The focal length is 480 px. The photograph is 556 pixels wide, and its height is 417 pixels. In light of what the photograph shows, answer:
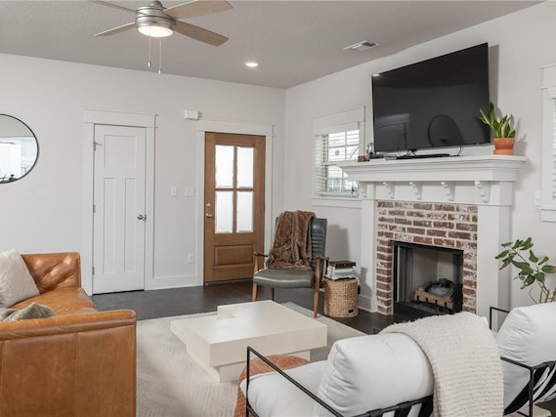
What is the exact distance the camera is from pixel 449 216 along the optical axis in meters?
4.10

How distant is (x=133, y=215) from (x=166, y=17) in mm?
3422

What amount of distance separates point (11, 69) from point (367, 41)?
367 centimetres

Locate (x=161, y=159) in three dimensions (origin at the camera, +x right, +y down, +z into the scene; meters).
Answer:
(-1.41, -0.59, 5.93)

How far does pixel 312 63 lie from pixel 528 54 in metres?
2.30

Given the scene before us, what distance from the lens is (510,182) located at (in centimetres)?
364

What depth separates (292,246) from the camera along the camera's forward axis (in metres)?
5.19

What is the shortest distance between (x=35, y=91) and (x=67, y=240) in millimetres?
1648

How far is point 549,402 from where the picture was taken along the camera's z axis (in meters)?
2.81

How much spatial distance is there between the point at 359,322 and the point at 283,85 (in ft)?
11.1

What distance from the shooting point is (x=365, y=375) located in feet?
4.66

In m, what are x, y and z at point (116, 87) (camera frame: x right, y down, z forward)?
(-1.86, -1.40, 5.65)

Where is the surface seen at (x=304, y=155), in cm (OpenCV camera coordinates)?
(34, -69, 630)

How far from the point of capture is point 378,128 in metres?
4.75

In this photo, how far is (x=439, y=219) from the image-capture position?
13.8 feet

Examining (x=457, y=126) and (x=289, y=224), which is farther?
(x=289, y=224)

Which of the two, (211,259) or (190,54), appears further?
(211,259)

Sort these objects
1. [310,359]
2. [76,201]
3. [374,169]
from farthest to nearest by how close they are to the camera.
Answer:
[76,201], [374,169], [310,359]

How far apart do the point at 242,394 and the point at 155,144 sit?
13.9ft

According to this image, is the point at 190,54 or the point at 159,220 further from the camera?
the point at 159,220

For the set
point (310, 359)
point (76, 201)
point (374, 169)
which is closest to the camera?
point (310, 359)

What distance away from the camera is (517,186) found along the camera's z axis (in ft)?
11.9

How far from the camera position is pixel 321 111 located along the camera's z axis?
19.4 feet
